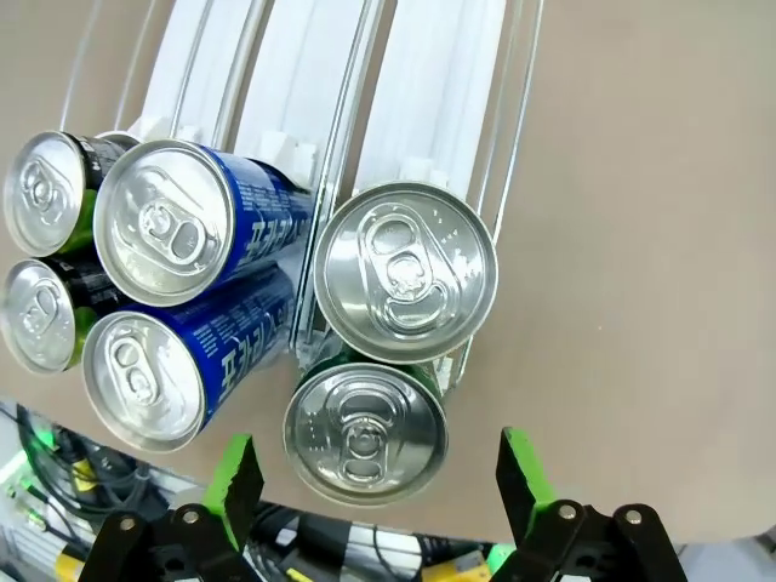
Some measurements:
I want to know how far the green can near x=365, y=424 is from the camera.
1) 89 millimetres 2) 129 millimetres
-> 2
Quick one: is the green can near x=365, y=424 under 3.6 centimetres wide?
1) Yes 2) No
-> 2
